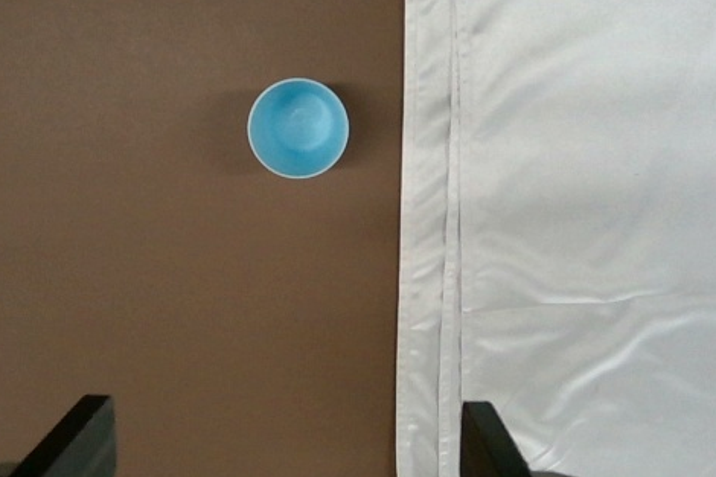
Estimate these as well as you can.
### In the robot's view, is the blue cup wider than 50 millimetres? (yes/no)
yes

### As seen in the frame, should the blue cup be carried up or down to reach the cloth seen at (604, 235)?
down

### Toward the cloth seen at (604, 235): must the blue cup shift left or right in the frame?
right

